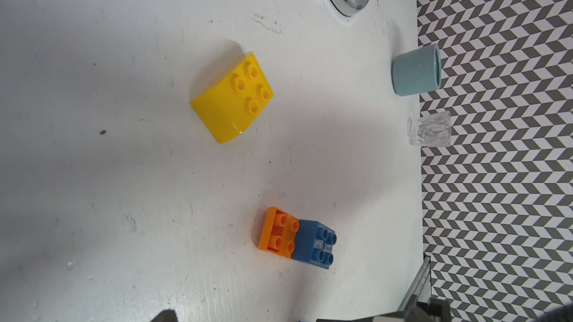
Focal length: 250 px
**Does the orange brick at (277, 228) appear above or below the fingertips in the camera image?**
above

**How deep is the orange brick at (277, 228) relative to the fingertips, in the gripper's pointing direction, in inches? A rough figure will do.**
4

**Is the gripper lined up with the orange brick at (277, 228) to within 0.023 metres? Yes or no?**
no

